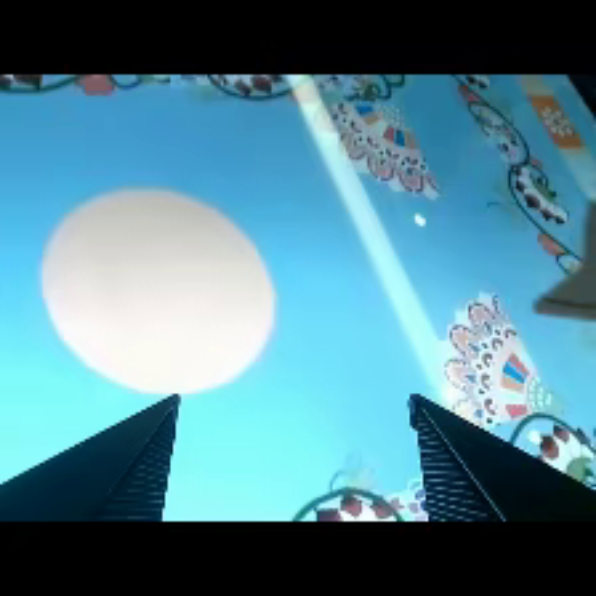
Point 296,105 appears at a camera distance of 29.8 inches.
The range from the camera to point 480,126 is 34.3 inches.
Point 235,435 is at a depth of 20.9 inches.
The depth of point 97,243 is 22.6 inches.
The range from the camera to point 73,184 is 23.4 inches.
